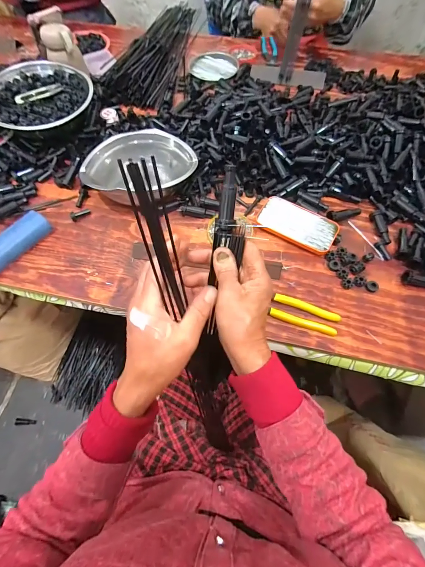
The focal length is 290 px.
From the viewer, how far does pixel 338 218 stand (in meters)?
0.555

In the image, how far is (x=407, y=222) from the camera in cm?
56.4

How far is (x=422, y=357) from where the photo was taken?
0.456 meters

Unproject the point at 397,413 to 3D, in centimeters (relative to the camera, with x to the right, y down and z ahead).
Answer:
(66.1, 46.3, 106.4)

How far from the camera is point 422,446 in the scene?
89.3 centimetres

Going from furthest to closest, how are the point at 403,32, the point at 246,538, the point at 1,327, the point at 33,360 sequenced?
the point at 403,32 → the point at 33,360 → the point at 1,327 → the point at 246,538

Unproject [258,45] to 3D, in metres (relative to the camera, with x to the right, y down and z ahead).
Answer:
(0.140, -0.723, 0.879)

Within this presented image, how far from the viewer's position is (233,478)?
46.9 cm

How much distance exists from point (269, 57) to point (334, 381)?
1092 mm

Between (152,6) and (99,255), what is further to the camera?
(152,6)

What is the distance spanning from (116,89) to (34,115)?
0.225m

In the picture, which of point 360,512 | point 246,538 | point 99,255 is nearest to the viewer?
point 360,512

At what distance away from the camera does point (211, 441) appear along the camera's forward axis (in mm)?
541

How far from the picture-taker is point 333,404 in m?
1.097

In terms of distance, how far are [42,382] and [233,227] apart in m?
1.154

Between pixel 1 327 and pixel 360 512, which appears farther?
pixel 1 327

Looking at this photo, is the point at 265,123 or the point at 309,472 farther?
the point at 265,123

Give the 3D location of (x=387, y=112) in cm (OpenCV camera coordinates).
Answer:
(41.4, -40.6, 69.1)

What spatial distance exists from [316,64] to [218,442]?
3.178ft

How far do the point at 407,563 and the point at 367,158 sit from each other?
0.615m

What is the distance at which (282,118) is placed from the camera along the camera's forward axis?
0.661 m

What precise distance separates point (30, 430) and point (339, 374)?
1166 millimetres

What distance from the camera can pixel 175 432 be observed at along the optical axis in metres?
0.484
